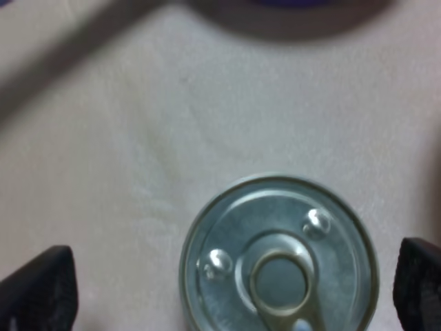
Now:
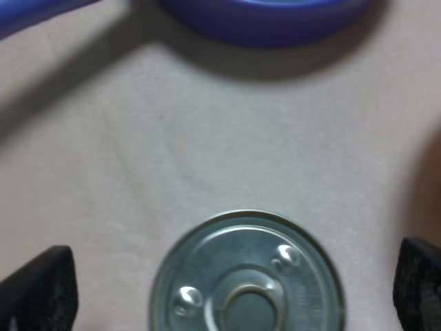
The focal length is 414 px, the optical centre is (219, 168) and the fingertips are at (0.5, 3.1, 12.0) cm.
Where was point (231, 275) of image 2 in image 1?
[261, 240]
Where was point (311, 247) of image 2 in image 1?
[342, 214]
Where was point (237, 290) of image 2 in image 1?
[267, 255]
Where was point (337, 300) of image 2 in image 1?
[368, 267]
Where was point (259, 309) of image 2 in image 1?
[289, 275]
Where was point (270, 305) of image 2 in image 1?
[300, 270]
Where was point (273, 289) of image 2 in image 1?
[303, 254]
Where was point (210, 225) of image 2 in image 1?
[238, 190]
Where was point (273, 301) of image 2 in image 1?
[304, 266]
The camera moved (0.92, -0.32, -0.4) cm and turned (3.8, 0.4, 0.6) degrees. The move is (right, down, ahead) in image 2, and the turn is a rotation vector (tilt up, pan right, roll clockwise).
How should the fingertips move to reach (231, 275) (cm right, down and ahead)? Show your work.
Match in image 1: (261, 240)
Lens distortion: small
With the camera's turn undone = (261, 240) rotated by (-3.8, -0.4, -0.6) degrees = (260, 268)
Shift in x = 260 - 231 = 29 px
Pixels from centre = 260 - 219 = 41 px
Depth = (focal length * move right - pixels from centre * move ahead) / shift = (414 * 0.92 - 41 * (-0.4)) / 29 = (380.88 - (-16.4)) / 29 = 397.28 / 29 = 13.7 cm
Right of the camera = (x - centre x) * depth / focal length = (231 - 219) * 13.7 / 414 = 0.4 cm
Down from the camera = (y - centre y) * depth / focal length = (275 - 168) * 13.7 / 414 = 3.5 cm
From the fingertips = (right, down, depth) - fingertips = (0.4, 3.5, 13.7) - (0.5, 3.1, 12.0) = (-0.1, 0.4, 1.7) cm
Between the fingers? maybe
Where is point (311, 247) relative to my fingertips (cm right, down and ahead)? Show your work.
Match in image 1: (342, 214)
Lens distortion: small
With the camera's turn undone = (342, 214) rotated by (-3.8, -0.4, -0.6) degrees = (341, 241)
Shift in x = 341 - 311 = 30 px
Pixels from centre = 341 - 219 = 122 px
Depth = (focal length * move right - pixels from centre * move ahead) / shift = (414 * 0.92 - 122 * (-0.4)) / 30 = (380.88 - (-48.8)) / 30 = 429.68 / 30 = 14.3 cm
Right of the camera = (x - centre x) * depth / focal length = (311 - 219) * 14.3 / 414 = 3.2 cm
Down from the camera = (y - centre y) * depth / focal length = (247 - 168) * 14.3 / 414 = 2.7 cm
From the fingertips = (right, down, depth) - fingertips = (3.2, 2.7, 14.3) - (0.5, 3.1, 12.0) = (2.7, -0.4, 2.3) cm
Between the fingers? no
